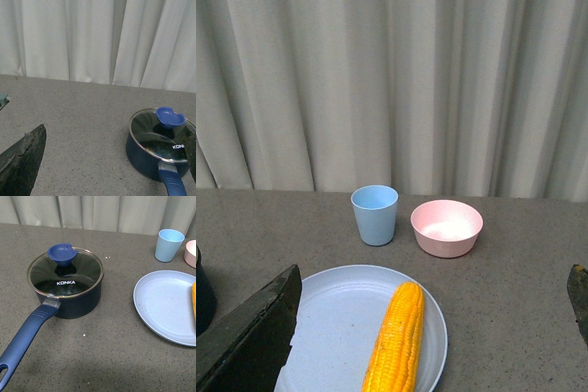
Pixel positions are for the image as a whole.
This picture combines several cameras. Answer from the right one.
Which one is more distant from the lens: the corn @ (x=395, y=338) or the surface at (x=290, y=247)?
the surface at (x=290, y=247)
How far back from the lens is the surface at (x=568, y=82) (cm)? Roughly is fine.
59 centimetres
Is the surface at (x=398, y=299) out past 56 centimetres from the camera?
no
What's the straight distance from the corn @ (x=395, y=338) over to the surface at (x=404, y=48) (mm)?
486 millimetres
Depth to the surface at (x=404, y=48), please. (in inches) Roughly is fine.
23 inches
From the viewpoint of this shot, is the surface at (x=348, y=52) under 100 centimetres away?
yes
